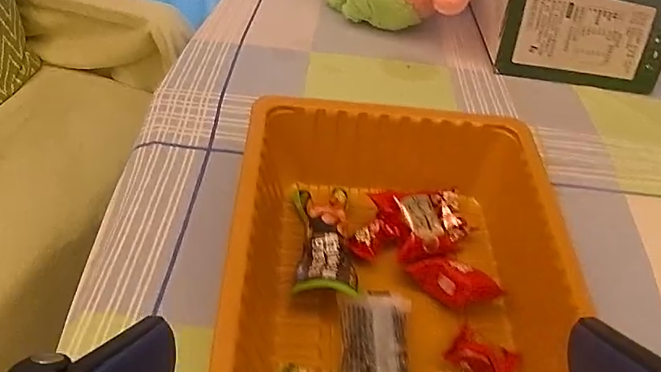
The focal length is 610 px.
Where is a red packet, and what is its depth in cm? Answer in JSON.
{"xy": [454, 281], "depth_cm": 39.0}
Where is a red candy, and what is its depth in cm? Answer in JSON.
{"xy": [483, 357], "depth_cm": 36.1}
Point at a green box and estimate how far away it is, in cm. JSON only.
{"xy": [584, 28], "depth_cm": 61.8}
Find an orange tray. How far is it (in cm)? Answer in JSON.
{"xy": [390, 126], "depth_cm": 46.3}
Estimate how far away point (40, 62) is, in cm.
114.5
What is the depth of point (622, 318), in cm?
41.9
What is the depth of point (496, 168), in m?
0.48
